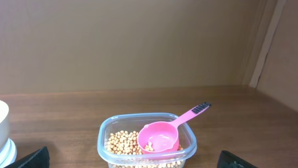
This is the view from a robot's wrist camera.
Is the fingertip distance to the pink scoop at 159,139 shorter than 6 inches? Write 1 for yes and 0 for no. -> 0
